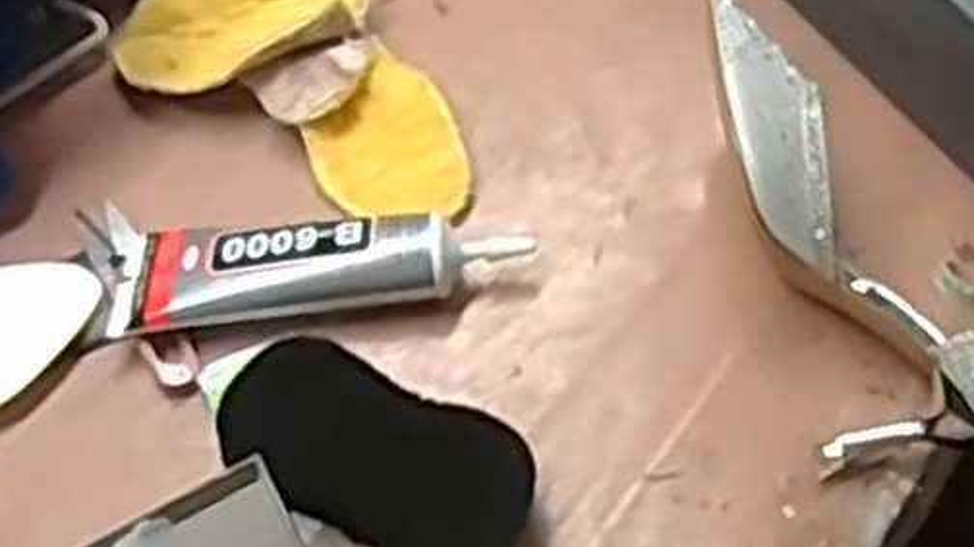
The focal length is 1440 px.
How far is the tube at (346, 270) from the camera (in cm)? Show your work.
Edges: (110, 289), (533, 240)
True span ≈ 18.4 cm
Span in the image = √((533 − 110)² + (289 − 240)²) = 426 px
Depth = focal length × true span ÷ span in the image = 1440 × 18.4 ÷ 426 = 62.2 cm
